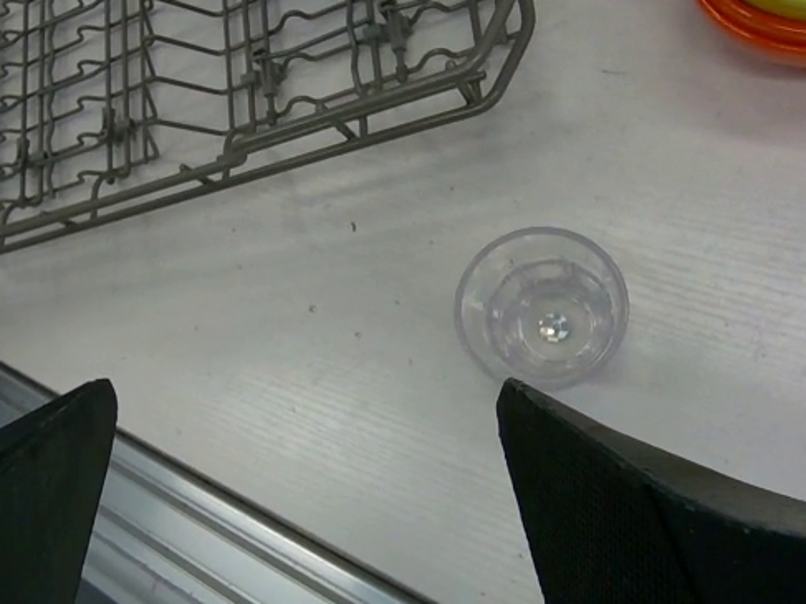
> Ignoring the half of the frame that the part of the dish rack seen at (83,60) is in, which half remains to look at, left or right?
right
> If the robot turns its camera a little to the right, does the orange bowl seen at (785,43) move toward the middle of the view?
yes
